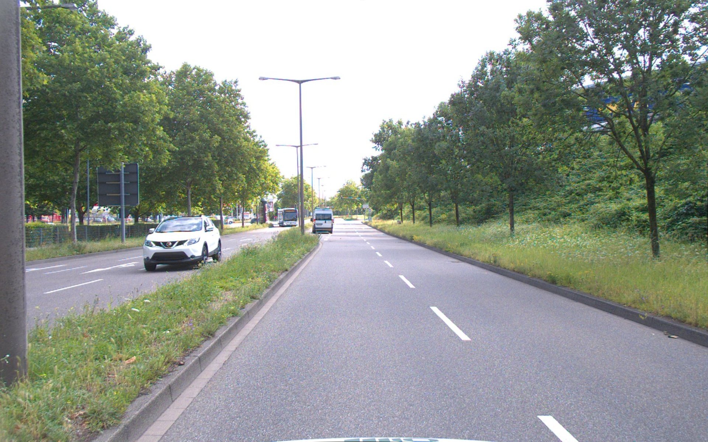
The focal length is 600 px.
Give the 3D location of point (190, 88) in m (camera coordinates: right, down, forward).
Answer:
(-15.55, -11.27, 54.80)

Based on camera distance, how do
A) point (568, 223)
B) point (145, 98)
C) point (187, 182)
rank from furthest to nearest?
point (187, 182) → point (145, 98) → point (568, 223)

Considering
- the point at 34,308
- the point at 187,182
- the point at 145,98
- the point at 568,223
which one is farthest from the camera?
the point at 187,182

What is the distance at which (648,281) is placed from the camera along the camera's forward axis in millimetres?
9530

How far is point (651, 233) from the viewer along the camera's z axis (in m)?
20.6

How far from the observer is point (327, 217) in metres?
62.9

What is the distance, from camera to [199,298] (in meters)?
9.37

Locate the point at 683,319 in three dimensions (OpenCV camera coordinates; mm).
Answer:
(4621, 1388, 8513)

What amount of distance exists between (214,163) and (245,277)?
43.1 m

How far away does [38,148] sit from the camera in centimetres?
3169

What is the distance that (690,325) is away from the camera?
26.6 ft

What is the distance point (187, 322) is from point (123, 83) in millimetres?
28760

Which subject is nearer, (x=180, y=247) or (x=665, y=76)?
(x=665, y=76)

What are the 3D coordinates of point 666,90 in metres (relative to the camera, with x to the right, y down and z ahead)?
(8.80, -3.49, 17.07)

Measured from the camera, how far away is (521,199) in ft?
153

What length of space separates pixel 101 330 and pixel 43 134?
31.1 m

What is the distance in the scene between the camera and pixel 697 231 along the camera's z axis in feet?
58.7

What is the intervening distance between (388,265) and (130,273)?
795 cm

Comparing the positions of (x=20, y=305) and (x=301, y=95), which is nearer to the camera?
(x=20, y=305)

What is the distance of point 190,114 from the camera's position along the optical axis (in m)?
53.3

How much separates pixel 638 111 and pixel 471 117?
51.5 ft

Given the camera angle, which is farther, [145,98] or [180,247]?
[145,98]

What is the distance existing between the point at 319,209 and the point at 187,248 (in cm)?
4387
